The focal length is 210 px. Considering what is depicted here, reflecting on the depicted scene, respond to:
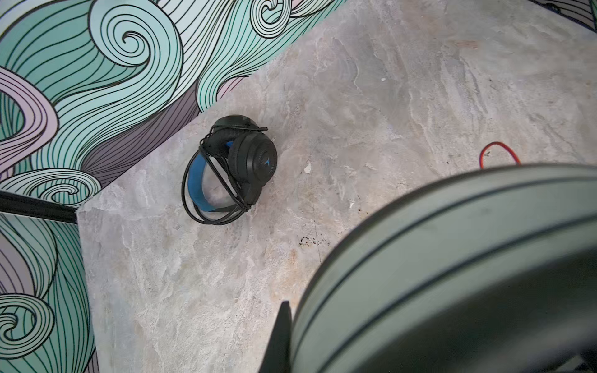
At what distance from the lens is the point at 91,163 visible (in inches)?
20.88

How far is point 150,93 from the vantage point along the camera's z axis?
1.604ft

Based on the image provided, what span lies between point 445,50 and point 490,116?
167mm

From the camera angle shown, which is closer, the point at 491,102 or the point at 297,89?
the point at 491,102

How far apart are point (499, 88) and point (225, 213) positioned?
0.581 metres

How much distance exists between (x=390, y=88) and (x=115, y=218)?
2.328ft

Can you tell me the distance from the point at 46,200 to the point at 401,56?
0.923 m

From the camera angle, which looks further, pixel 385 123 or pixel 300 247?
pixel 385 123

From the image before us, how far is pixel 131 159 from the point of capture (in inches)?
22.63

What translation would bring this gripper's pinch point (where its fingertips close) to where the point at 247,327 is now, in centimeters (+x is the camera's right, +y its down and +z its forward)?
(-8.2, 17.4, 27.7)

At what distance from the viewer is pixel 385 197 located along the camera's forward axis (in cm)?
38.2

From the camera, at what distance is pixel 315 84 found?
0.498m

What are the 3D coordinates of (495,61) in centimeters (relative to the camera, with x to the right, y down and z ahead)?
(39.4, -23.8, 40.8)

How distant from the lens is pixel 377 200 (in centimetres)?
38.3

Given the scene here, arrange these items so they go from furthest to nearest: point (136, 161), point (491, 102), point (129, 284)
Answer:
point (136, 161) > point (129, 284) > point (491, 102)

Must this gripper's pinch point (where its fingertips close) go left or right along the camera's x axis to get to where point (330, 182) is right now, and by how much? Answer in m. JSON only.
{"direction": "right", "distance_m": 0.074}

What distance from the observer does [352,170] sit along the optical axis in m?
0.411

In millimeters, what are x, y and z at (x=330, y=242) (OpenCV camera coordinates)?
(67, 87, 381)

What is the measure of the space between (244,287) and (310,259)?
5.35 inches

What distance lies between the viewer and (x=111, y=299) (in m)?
0.455

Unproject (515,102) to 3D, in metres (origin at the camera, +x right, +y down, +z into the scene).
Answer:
(0.399, -0.151, 0.377)

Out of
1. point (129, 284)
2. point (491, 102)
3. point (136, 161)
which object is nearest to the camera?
point (491, 102)

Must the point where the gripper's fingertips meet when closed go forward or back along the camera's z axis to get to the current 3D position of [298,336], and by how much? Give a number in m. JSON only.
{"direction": "back", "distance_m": 0.028}

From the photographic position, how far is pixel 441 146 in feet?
1.261

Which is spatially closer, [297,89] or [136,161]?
[297,89]

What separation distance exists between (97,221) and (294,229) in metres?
0.522

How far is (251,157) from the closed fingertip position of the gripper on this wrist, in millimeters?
303
